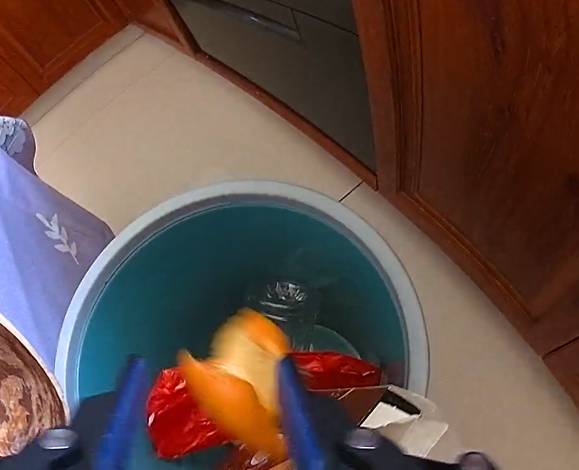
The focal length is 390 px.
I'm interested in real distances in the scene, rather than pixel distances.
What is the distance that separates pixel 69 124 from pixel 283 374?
1.277 metres

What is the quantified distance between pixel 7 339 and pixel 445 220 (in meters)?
0.522

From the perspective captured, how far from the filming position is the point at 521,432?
47.6 cm

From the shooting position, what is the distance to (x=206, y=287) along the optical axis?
331 millimetres

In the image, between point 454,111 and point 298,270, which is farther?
point 454,111

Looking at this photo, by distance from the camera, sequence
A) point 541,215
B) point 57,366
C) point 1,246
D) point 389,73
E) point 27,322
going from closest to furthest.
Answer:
point 57,366 → point 27,322 → point 1,246 → point 541,215 → point 389,73

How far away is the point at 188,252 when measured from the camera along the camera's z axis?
29.3cm

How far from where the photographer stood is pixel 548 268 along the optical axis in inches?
14.09

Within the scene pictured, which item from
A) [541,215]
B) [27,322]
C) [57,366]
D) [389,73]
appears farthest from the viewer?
[389,73]

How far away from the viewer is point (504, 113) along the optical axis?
11.38 inches

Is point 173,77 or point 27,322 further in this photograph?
point 173,77

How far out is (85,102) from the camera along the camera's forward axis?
1130 mm

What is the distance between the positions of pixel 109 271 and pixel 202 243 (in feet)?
0.239

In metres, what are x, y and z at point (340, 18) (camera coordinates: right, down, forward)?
(0.065, -0.236, 0.382)

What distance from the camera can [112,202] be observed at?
87.9 cm

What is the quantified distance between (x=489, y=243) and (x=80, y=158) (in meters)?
1.033

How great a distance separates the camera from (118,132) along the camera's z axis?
997 millimetres

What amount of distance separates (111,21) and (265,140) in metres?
0.828

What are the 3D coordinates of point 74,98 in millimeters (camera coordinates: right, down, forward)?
(-726, -499, 1161)

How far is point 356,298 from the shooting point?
0.898 ft

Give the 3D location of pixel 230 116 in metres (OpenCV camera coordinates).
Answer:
(-0.135, -0.287, 0.908)

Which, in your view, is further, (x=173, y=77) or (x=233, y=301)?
(x=173, y=77)

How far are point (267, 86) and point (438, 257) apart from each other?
18.02 inches
